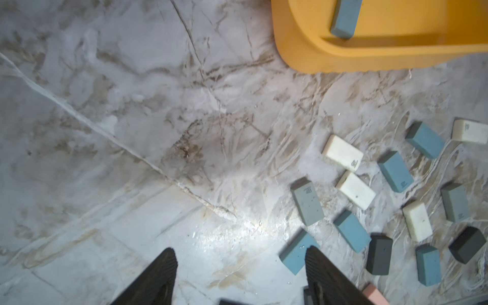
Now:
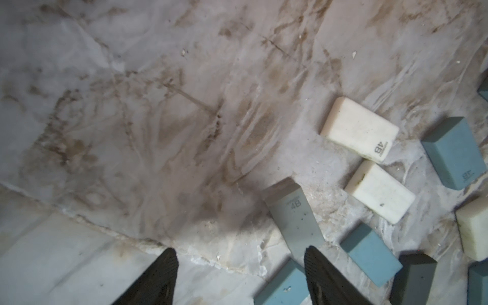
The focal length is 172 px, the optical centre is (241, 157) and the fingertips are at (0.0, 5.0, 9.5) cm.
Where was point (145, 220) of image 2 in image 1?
[221, 194]
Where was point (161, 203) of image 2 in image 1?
[232, 185]
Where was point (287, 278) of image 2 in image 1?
[301, 240]
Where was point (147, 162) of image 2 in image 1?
[229, 160]
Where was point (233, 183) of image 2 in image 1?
[273, 177]
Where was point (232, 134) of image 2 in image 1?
[275, 149]
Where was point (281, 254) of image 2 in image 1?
[297, 225]
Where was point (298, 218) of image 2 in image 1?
[309, 200]
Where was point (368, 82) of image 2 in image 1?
[347, 128]
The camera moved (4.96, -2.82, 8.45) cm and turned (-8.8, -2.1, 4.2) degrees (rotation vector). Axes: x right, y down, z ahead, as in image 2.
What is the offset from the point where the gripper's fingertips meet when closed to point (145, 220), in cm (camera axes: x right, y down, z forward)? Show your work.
In image 1: (221, 194)
Lens distortion: small
With the camera's turn undone = (221, 194) rotated by (8.8, 2.1, -4.2) degrees = (229, 168)
Disparity in x = 229 - 145 = 84 px
Pixels from centre = 229 - 241 = -12 px
Depth = (focal length * move right - pixels from centre * move ahead) / disparity = (172 * 4.96 - (-12) * 8.45) / 84 = (853.12 - (-101.4)) / 84 = 954.52 / 84 = 11.4 cm
Right of the camera: about -6.3 cm
Down from the camera: about 3.9 cm
Offset = (right, down, depth) - fingertips = (-6.3, 3.9, 11.4) - (0.0, 5.0, 9.5) = (-6.3, -1.1, 1.9) cm
Is that point where the fingertips would close? no
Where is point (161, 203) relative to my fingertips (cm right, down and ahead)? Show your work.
In image 1: (232, 185)
Lens distortion: small
With the camera's turn undone = (232, 185) rotated by (8.8, 2.1, -4.2) degrees = (239, 159)
Disparity in x = 239 - 161 = 78 px
Pixels from centre = 239 - 241 = -2 px
Depth = (focal length * move right - pixels from centre * move ahead) / disparity = (172 * 4.96 - (-2) * 8.45) / 78 = (853.12 - (-16.9)) / 78 = 870.02 / 78 = 11.2 cm
Right of the camera: about -5.2 cm
Down from the camera: about 2.8 cm
Offset = (right, down, depth) - fingertips = (-5.2, 2.8, 11.2) - (0.0, 5.0, 9.5) = (-5.2, -2.2, 1.7) cm
Is that point where the fingertips would close? no
